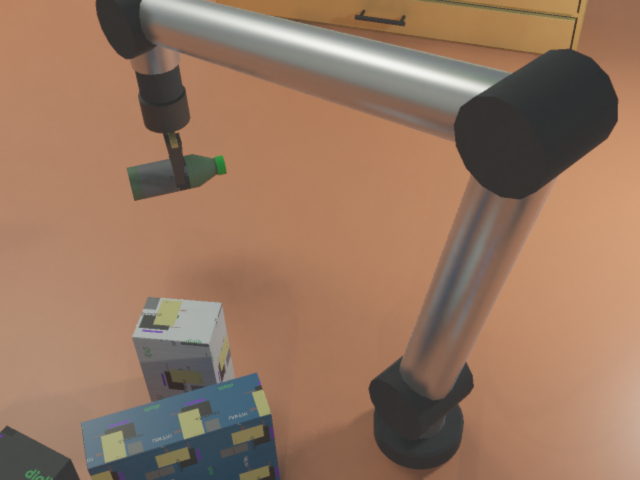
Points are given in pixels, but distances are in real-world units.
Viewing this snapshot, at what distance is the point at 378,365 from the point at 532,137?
2.006 ft

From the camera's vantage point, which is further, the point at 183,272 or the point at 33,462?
the point at 183,272

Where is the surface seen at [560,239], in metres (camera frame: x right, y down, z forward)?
(0.389, -0.001, 1.313)

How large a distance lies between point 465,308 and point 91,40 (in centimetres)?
133.7

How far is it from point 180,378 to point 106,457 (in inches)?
8.00

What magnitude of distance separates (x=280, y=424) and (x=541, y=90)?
63.2 centimetres

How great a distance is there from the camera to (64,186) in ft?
4.781

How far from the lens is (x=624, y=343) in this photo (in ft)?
3.787

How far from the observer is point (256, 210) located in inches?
54.77

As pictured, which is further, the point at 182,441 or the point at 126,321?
the point at 126,321

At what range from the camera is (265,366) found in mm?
1147

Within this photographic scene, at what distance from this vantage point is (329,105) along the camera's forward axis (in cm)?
161.4

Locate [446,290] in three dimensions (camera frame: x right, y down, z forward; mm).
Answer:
(123, 49, 791)

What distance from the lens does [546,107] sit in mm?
594

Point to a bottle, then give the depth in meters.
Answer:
[164,175], 1.205 meters

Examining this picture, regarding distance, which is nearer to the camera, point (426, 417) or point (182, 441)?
point (182, 441)

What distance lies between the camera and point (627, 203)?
137.1cm

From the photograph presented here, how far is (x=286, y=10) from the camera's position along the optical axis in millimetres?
1847
